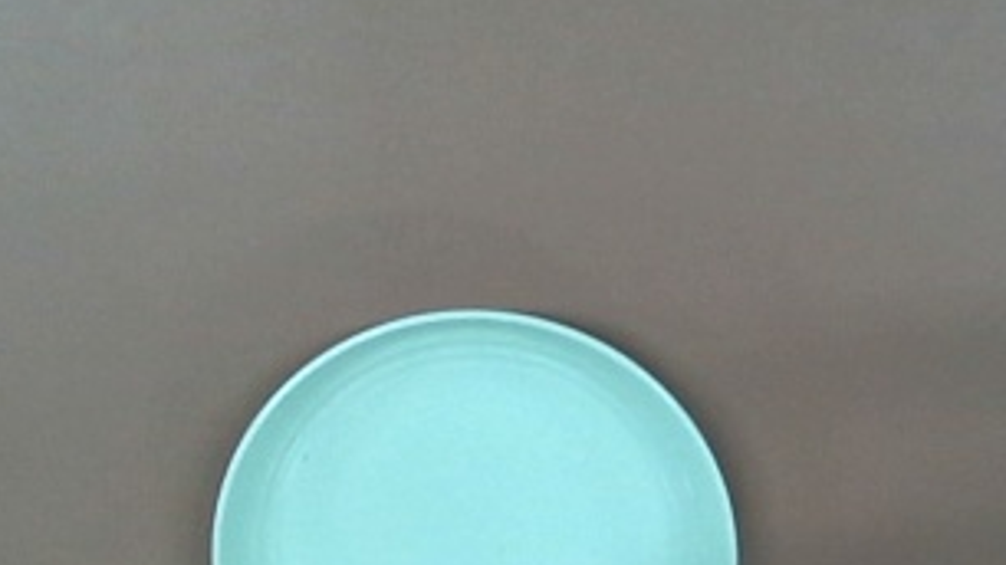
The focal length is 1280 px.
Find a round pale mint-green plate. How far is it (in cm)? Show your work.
Location: (475, 550)
Endpoints: (215, 558), (734, 558)
Size in pixels = 734 − 215 = 519 px
Actual size ≈ 19.7 cm
Distance from the camera = focal length × actual size / size in pixels = 1280 × 19.7 / 519 = 48.6 cm
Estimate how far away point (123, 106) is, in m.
0.460
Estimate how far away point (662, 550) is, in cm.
49.7
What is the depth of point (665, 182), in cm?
46.8
